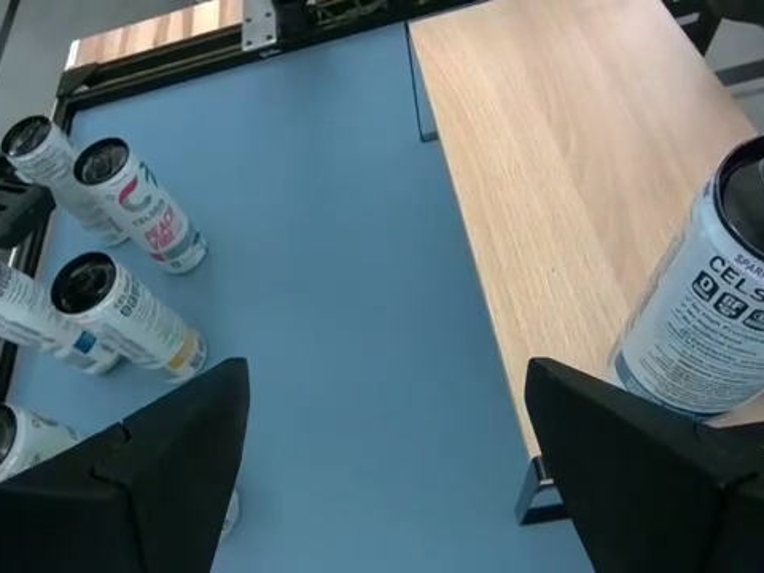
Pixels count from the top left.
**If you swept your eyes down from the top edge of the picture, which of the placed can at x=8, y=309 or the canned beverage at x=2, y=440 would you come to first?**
The placed can

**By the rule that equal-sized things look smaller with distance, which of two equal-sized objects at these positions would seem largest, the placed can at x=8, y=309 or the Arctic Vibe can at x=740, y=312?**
The Arctic Vibe can

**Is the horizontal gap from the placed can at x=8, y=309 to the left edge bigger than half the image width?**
No

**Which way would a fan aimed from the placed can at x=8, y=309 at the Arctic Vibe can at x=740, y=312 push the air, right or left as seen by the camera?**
Right

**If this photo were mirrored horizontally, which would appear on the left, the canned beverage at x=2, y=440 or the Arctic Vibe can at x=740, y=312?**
The Arctic Vibe can

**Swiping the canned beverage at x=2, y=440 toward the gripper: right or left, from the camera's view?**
Right

